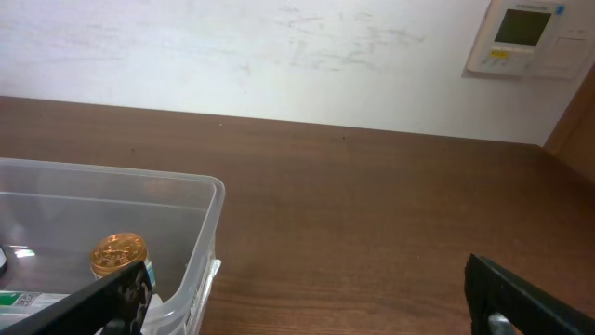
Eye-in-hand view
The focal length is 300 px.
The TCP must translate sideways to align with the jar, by 13.8 centimeters to the left.
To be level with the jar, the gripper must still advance 11.6 centimeters.
